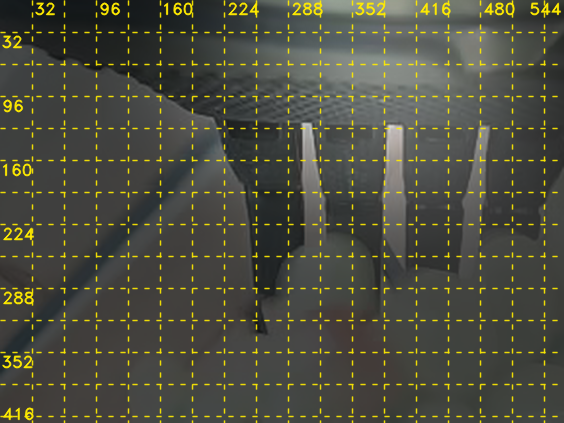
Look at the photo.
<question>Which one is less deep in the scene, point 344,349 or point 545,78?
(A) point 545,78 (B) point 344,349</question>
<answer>A</answer>
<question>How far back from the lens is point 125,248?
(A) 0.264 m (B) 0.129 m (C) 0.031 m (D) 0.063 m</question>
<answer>A</answer>
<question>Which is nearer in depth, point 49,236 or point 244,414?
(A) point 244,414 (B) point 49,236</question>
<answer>A</answer>
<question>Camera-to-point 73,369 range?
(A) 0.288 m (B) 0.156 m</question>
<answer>A</answer>
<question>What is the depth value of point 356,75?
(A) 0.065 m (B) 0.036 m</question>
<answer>A</answer>
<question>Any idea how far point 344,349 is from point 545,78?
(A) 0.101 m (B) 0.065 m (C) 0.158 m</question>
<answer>B</answer>
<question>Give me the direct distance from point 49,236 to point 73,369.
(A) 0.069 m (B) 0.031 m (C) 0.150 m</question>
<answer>A</answer>
